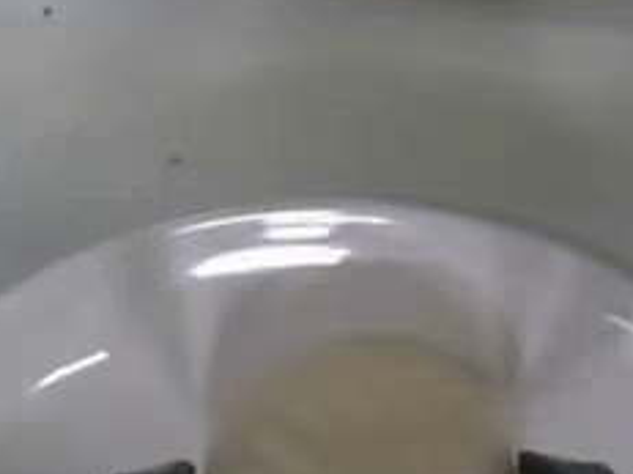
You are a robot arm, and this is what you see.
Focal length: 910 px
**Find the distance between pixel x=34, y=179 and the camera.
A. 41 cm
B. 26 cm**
B. 26 cm

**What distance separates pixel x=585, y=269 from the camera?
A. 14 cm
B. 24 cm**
B. 24 cm

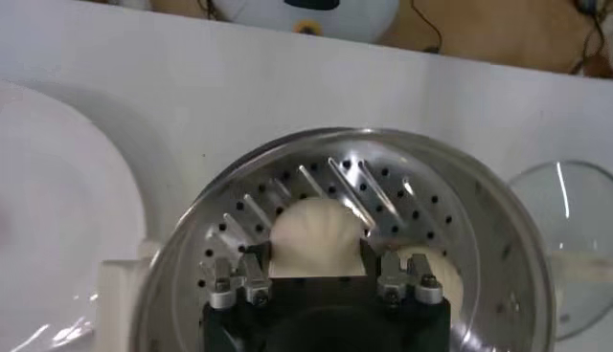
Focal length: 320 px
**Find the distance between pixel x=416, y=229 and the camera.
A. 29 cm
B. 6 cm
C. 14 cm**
A. 29 cm

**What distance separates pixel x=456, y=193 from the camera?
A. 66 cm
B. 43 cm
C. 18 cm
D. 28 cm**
D. 28 cm

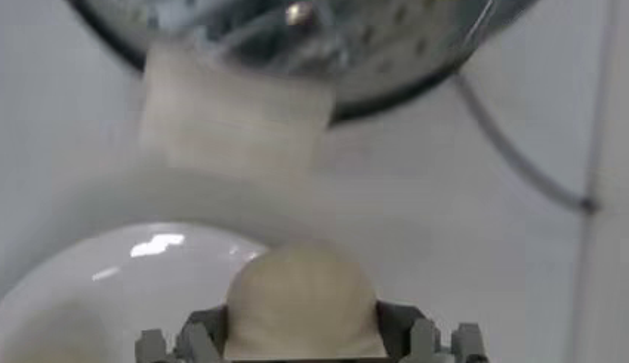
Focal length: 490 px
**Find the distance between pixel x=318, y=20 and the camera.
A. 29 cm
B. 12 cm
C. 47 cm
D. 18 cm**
A. 29 cm

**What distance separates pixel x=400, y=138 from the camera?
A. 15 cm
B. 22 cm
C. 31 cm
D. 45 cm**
D. 45 cm

